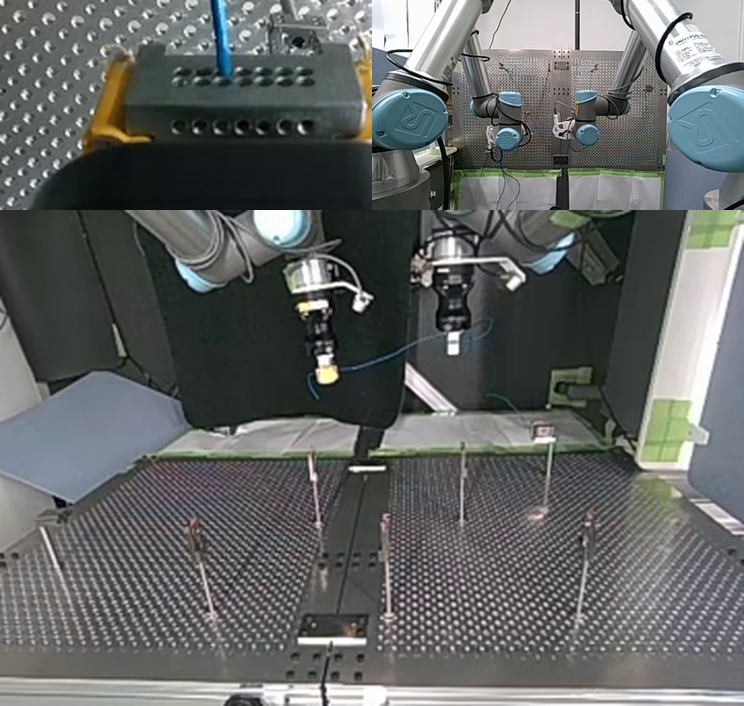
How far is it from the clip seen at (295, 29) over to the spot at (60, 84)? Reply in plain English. approx 21.4 cm
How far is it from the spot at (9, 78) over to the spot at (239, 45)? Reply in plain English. approx 17.5 cm
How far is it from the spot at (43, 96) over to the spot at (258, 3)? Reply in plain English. approx 17.7 cm
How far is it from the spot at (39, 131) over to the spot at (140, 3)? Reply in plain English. approx 13.4 cm
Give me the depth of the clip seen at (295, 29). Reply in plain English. Somewhere near 32.2 cm.
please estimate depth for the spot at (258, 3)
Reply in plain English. The depth is 43.4 cm.
